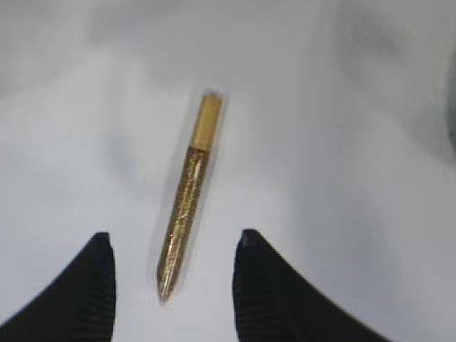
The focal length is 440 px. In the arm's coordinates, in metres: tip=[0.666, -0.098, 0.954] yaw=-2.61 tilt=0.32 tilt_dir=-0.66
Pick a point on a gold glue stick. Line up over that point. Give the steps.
Gold glue stick: pixel (189, 196)
Where the gripper would land: (195, 163)
Error right in the image: about -0.004 m
Error up in the image: about -0.020 m
Image right, in the arm's axes = (cos(yaw), sin(yaw)) = (cos(-2.61), sin(-2.61)) = (-0.862, -0.507)
Image up, in the arm's axes = (-sin(yaw), cos(yaw)) = (0.507, -0.862)
Move = error right * image right + error up * image up = -0.004 * (-0.862, -0.507) + (-0.020) * (0.507, -0.862) = (-0.007, 0.019) m
New position = tip + move = (0.666, -0.098) + (-0.007, 0.019) = (0.659, -0.079) m
Distance to move = sqrt((-0.007)^2 + 0.019^2) = 0.02025 m
Lined up before moving (within 0.02 m)? 0.02025 >= 0.02, so no
